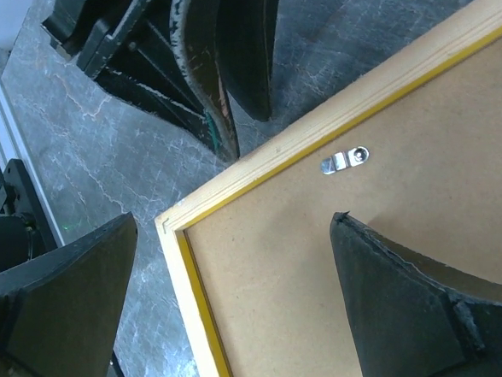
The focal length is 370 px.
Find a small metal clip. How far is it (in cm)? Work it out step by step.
Position in the image: (352, 157)
Edges: (321, 167), (368, 152)
Span in pixels = sqrt((368 - 321)^2 + (167 - 152)^2) = 49 px
Actual span ≈ 2.3 cm
Distance from the camera = focal length * actual span / span in pixels = 370 * 2.3 / 49 = 17.4 cm
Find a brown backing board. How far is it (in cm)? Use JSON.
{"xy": [475, 183], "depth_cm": 14.2}
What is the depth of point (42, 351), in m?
0.078
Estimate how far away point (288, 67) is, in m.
0.208
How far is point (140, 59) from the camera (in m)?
0.154
